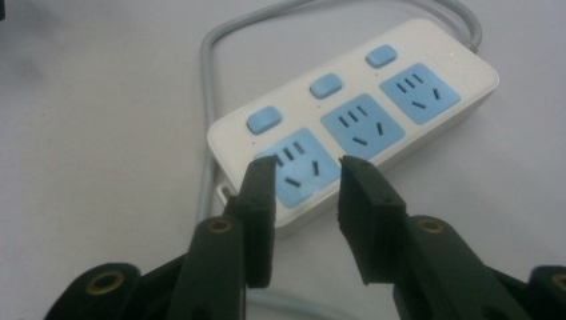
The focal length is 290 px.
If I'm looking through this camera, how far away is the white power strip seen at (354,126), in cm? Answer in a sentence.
The camera sees the white power strip seen at (354,126) at a depth of 15.7 cm.
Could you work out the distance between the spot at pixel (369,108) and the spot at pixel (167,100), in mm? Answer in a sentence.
A string stretched from the spot at pixel (369,108) to the spot at pixel (167,100) would measure 138 mm.
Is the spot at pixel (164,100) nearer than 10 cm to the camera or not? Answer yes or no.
No.
